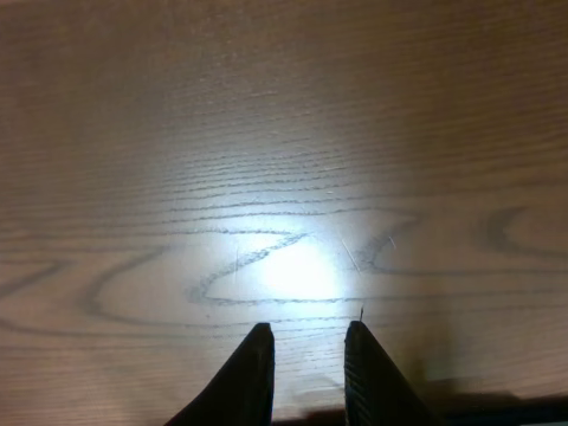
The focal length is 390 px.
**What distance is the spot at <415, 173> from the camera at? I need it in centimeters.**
Approximately 26.5 centimeters.

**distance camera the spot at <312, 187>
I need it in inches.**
It's 10.8 inches away.

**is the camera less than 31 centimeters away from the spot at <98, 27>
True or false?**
True.

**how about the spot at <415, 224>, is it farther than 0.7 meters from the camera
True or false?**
False.

